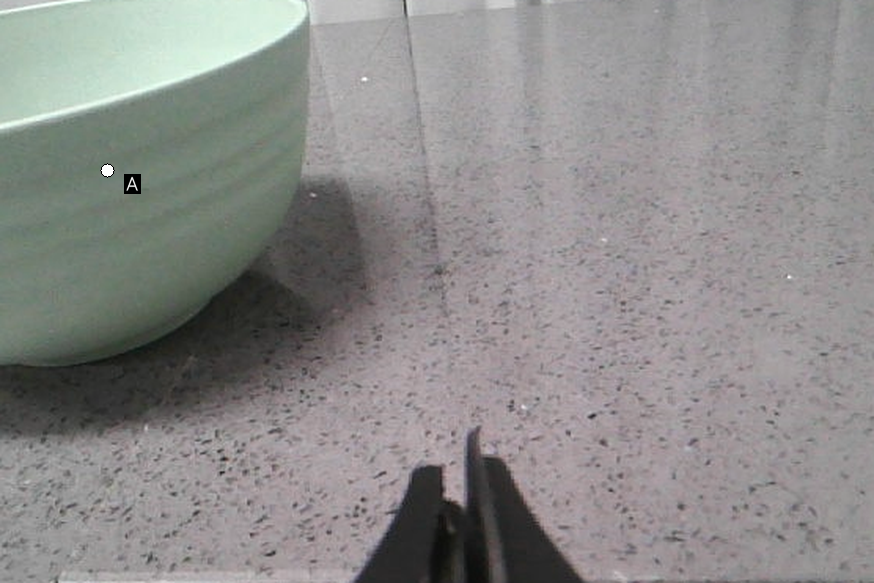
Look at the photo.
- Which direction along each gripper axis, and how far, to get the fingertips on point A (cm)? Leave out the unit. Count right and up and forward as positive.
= [-9.0, 3.4, 10.1]
